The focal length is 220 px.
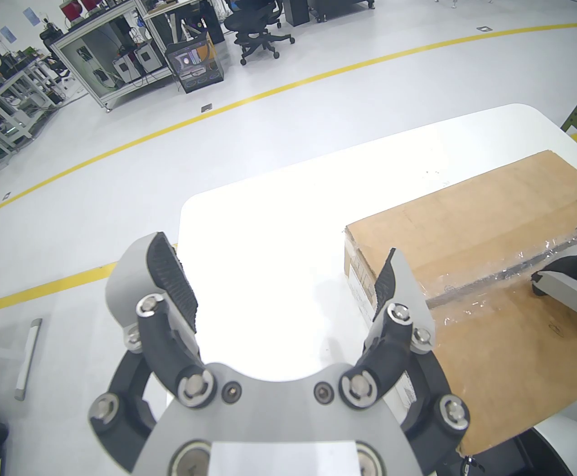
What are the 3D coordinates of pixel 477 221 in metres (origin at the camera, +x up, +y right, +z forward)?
(0.019, 0.219, 0.248)

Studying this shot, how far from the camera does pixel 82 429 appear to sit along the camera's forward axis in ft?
2.85

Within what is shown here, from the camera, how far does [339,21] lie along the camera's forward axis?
8.646ft

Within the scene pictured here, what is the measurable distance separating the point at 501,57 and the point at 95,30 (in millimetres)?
4241

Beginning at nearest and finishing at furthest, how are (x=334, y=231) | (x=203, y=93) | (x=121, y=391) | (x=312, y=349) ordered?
1. (x=121, y=391)
2. (x=312, y=349)
3. (x=334, y=231)
4. (x=203, y=93)

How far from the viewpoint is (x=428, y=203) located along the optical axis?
27.4cm

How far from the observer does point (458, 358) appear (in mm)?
189

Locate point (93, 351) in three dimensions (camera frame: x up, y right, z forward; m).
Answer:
(-0.616, -1.056, 1.062)

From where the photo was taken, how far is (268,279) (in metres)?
0.44

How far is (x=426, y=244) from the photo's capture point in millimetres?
248

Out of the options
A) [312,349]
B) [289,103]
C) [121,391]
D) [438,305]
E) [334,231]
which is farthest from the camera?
[289,103]

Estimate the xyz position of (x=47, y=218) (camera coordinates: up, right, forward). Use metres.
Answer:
(0.182, -2.205, 1.760)

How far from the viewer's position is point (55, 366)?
41.28 inches

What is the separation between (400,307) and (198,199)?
1.983 feet

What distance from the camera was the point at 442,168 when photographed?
0.49m

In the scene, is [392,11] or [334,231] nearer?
[334,231]

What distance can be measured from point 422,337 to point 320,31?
141.92 inches

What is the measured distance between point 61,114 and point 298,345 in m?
5.10

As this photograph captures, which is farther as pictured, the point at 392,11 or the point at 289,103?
the point at 392,11

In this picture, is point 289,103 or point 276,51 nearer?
point 289,103

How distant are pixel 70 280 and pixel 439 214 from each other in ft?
6.65

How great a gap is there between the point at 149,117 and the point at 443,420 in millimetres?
3044

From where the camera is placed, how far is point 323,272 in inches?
16.88
